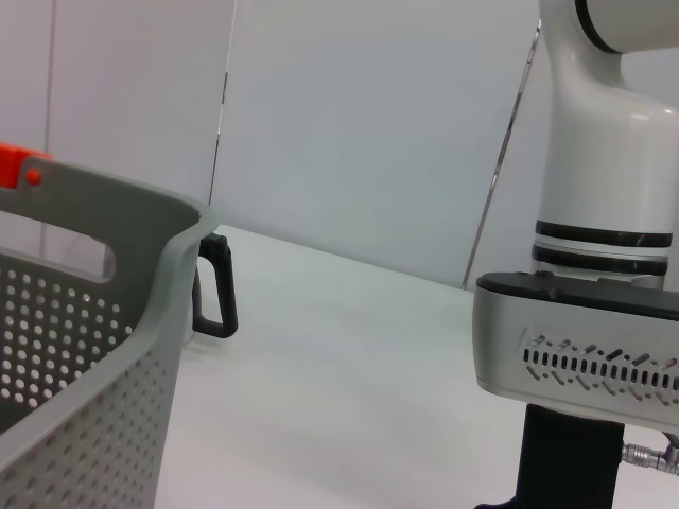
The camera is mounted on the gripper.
Prompt: Is the spot at pixel <15, 147> further away from the camera than the black handle at <222, 286>? True or false?
Response: False

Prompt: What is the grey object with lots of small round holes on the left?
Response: It is a plastic basket.

Prompt: distance from camera to the spot at pixel <160, 277>?
Response: Roughly 27.5 cm

Prompt: what is distance of the spot at pixel <277, 291> to the camera
Response: Roughly 74.7 cm

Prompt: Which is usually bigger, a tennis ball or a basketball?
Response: A basketball

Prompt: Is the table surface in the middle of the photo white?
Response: Yes, the table surface is white.

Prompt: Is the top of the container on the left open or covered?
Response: The top of the container is open.

